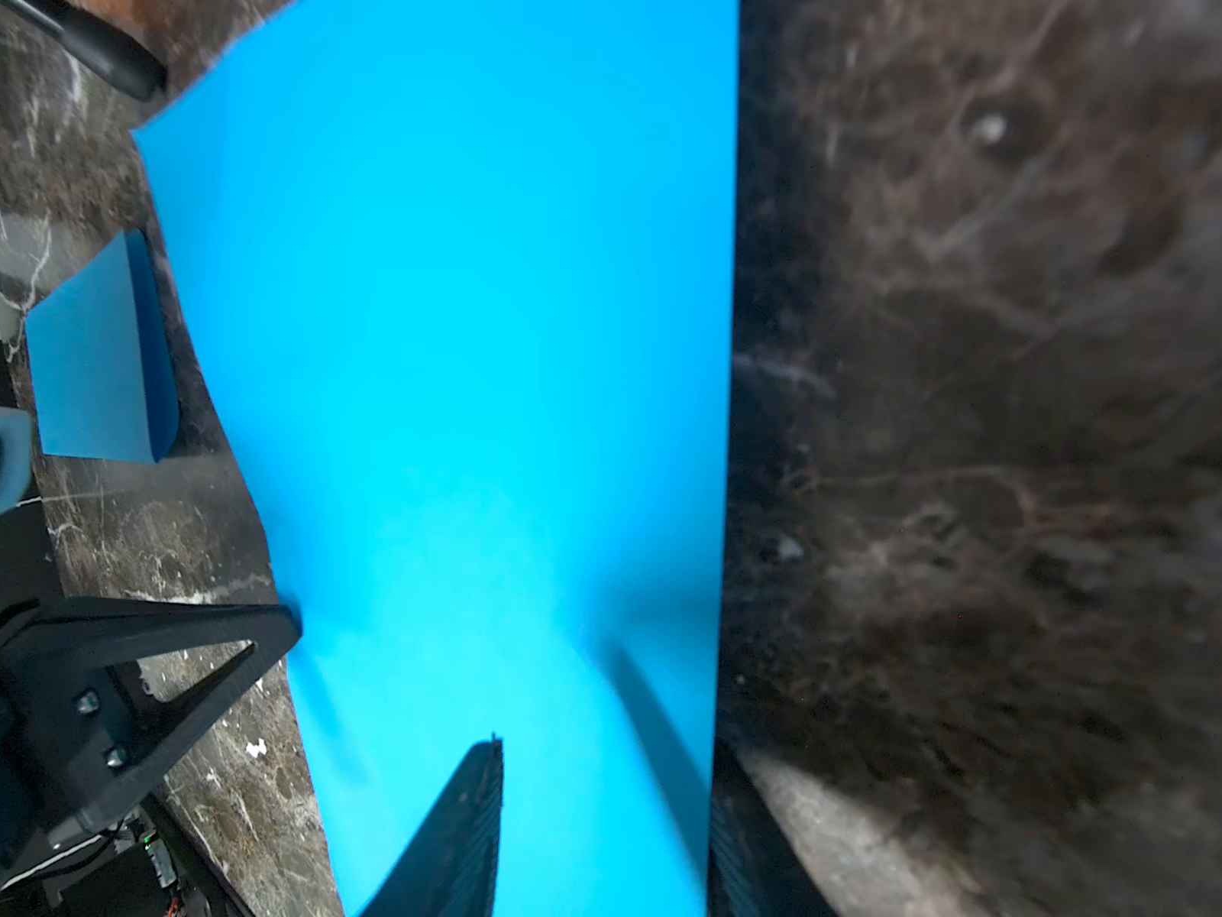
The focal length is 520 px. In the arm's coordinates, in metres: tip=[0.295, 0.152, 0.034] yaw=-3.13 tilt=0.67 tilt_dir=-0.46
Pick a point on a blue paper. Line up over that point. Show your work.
Blue paper: pixel (105, 393)
Going straight down, the gripper lands at: (649, 702)
Offset right in the picture ≈ -0.349 m
Offset up in the picture ≈ 0.053 m
Picture right, in the arm's axes = (cos(yaw), sin(yaw)) = (cos(-3.13), sin(-3.13)) = (-1.000, -0.012)
Picture up, in the arm's axes = (-sin(yaw), cos(yaw)) = (0.012, -1.000)
Move = offset right × picture right + offset up × picture up = -0.349 × (-1.000, -0.012) + 0.053 × (0.012, -1.000) = (0.350, -0.049) m
Target = tip + move = (0.295, 0.152) + (0.350, -0.049) = (0.645, 0.103) m
Length of the move = √(0.350² + (-0.049)²) = 0.353 m
Lined up to begin with (within 0.02 m)? 0.353 ≥ 0.02, so no
